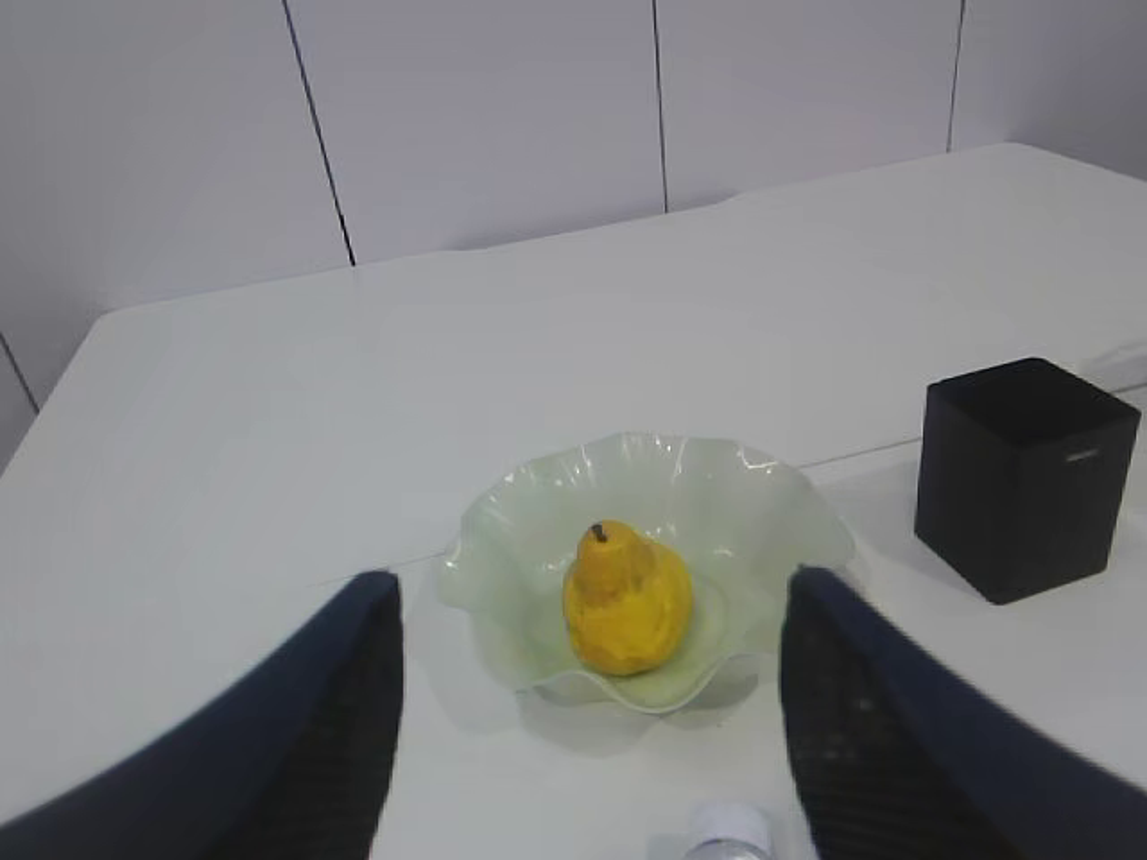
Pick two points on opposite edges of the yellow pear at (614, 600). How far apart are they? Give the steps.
Physical size ≈ 6.8 cm
Endpoints: (566, 579), (687, 632)
Size in pixels = √((687 − 566)² + (632 − 579)²) = 132 px
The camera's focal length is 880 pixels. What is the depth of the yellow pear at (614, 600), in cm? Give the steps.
Distance = focal length × physical size ÷ size in pixels = 880 × 6.8 ÷ 132 = 45.3 cm
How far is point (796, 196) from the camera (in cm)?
111.7
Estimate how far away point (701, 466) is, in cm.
55.2
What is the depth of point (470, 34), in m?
0.989
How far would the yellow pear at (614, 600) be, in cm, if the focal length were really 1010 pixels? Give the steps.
Distance = focal length × physical size ÷ size in pixels = 1010 × 6.8 ÷ 132 = 52.0 cm
